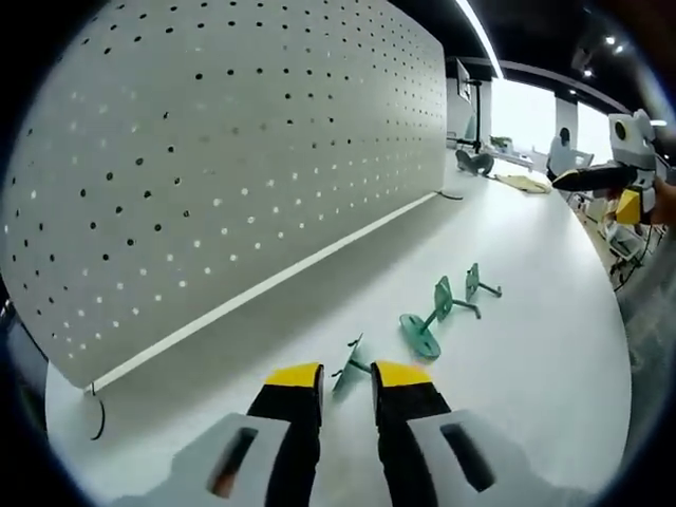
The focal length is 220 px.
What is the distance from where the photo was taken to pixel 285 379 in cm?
8.6

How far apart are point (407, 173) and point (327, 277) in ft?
0.74

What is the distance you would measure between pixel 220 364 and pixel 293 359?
0.06 metres

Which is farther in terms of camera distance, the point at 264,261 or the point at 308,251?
the point at 308,251

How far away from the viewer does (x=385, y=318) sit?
18.0 centimetres

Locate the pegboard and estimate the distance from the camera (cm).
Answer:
(231, 148), 14.1 cm

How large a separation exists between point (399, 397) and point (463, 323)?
4.84 inches

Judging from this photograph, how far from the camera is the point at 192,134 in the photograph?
11.4 centimetres

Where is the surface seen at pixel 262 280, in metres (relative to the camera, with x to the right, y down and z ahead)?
(-0.080, 0.021, 0.210)

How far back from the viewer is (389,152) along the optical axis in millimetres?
283

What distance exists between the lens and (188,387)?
0.12m

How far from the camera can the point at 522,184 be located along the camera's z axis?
595 mm

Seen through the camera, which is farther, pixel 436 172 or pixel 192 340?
pixel 436 172

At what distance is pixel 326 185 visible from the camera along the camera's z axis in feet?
0.75

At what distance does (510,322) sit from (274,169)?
254 millimetres

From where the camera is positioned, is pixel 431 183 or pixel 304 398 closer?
pixel 304 398

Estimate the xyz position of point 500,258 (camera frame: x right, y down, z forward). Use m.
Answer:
(0.205, -0.001, 0.240)

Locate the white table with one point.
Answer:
(528,348)

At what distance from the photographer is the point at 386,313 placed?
18.5 cm
